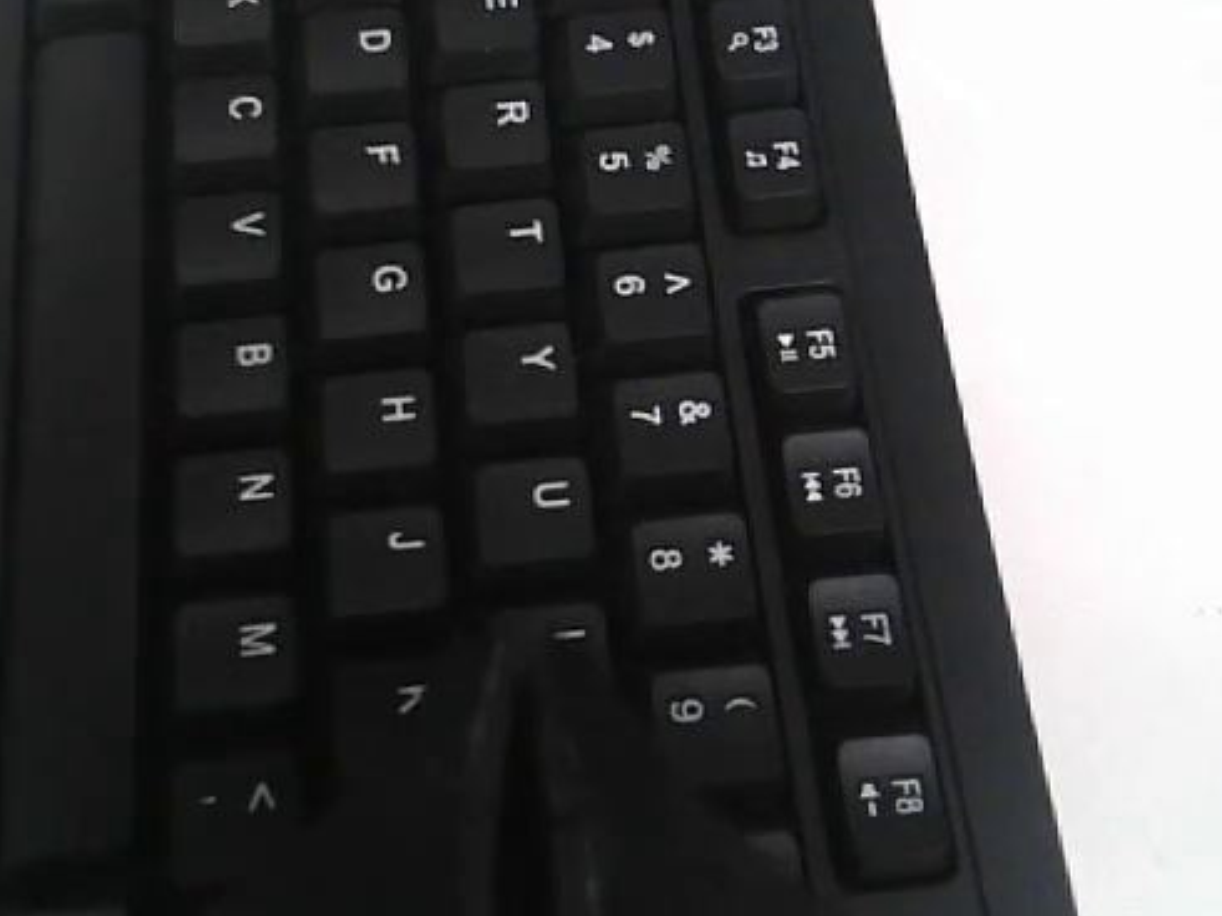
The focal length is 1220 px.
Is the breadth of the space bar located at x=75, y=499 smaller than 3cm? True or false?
true

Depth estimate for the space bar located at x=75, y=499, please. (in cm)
16cm

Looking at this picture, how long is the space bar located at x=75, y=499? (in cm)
11cm

